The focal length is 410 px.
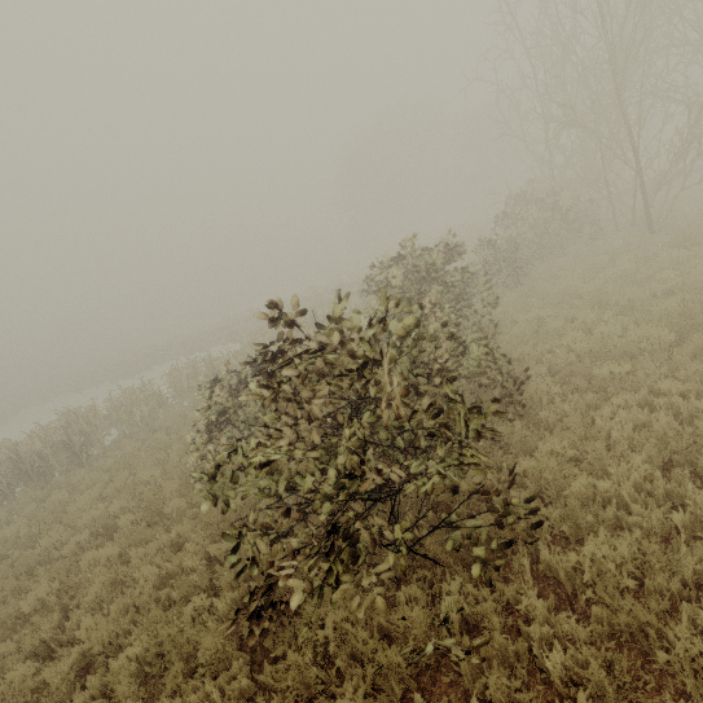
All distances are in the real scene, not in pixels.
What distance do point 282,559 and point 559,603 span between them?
342cm

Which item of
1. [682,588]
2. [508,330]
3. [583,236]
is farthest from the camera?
[583,236]

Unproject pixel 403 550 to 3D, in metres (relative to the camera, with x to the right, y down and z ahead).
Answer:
(0.54, 2.12, 4.40)

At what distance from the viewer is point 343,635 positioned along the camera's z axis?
4816 millimetres

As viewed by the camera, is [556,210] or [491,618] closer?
[491,618]

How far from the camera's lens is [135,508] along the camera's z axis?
32.6 ft

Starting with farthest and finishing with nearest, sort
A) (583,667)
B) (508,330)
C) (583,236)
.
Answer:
1. (583,236)
2. (508,330)
3. (583,667)

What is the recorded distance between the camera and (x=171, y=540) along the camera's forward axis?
309 inches

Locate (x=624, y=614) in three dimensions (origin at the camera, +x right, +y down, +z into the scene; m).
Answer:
(2.34, 2.26, 3.61)

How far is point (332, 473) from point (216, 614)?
3.52m

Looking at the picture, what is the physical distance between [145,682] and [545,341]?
1006 centimetres

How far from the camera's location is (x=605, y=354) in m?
8.60

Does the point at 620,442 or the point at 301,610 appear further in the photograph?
the point at 620,442

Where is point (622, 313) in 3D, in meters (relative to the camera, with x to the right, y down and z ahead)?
(6.73, -0.93, 10.59)

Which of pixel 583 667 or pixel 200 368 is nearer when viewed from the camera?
pixel 583 667

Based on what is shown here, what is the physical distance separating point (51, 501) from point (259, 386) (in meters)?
11.4

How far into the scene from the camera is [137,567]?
708 centimetres

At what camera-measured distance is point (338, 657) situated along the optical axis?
15.0ft

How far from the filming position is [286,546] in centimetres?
575

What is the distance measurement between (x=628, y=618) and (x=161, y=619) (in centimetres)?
560
